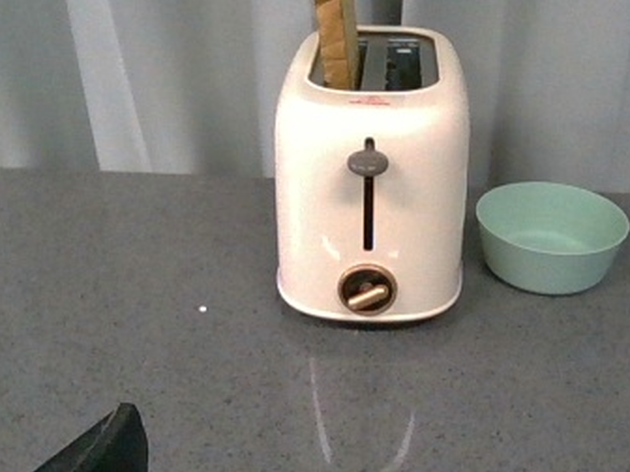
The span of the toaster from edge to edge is 12.1 cm.
